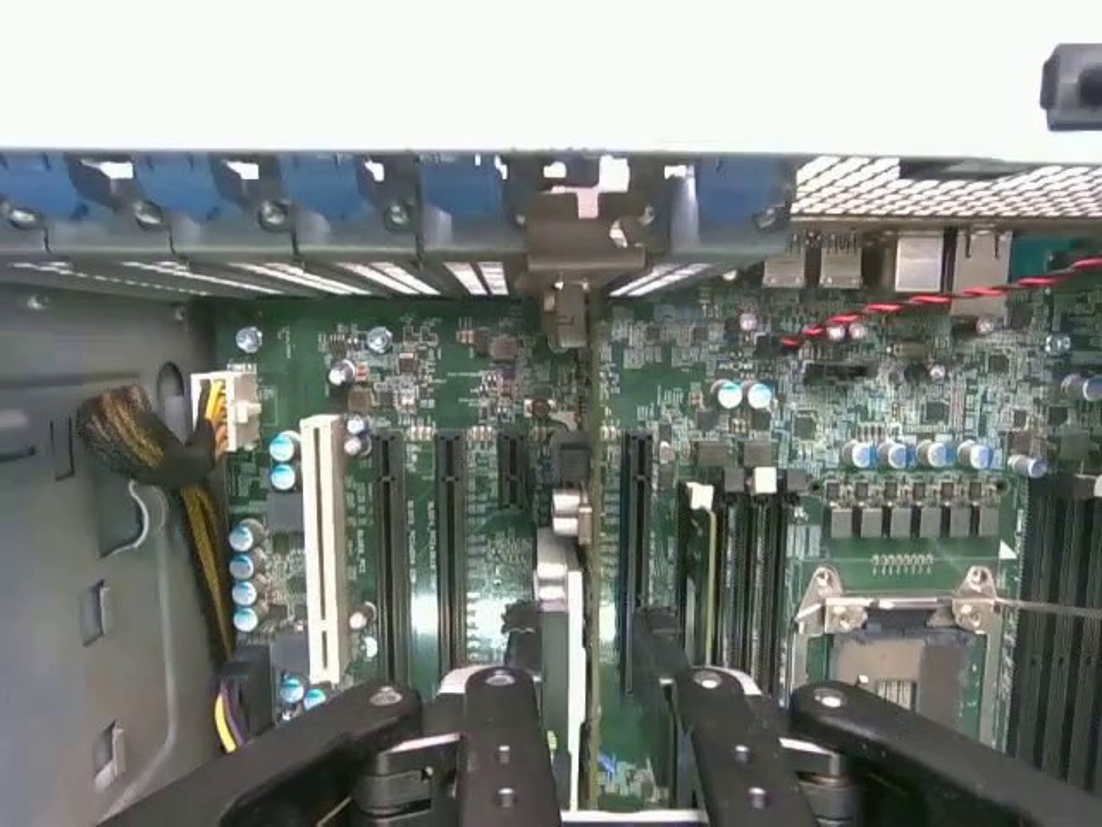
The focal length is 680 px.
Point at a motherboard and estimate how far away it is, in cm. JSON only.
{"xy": [804, 466], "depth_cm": 22.9}
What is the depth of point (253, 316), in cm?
21.6
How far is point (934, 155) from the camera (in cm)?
7.3
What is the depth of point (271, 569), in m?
0.224
